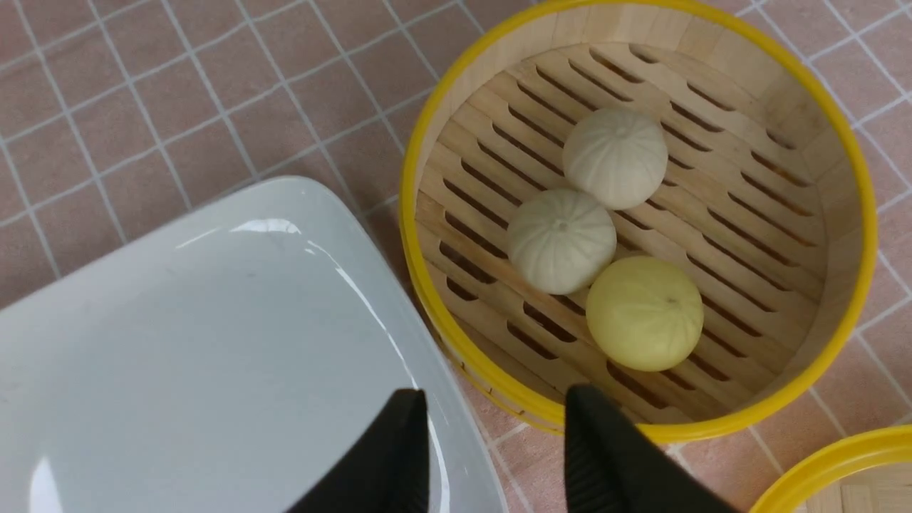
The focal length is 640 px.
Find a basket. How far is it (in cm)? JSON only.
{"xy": [758, 216], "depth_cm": 34.1}
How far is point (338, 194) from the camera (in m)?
0.376
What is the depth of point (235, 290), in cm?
35.6
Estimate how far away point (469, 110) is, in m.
0.360
